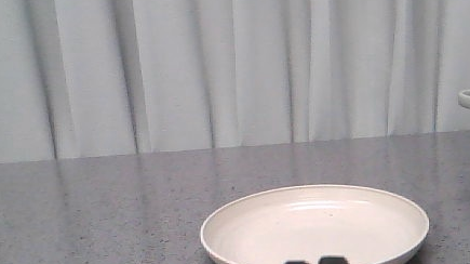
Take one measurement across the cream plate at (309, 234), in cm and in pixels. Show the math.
Physical size ≈ 18.8 cm
Edge pixels: (201, 239), (428, 229)
Size in pixels = √((428 - 201)² + (239 - 229)²) = 227 px
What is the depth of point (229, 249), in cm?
45.9
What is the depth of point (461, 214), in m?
0.540
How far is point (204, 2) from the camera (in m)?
0.831
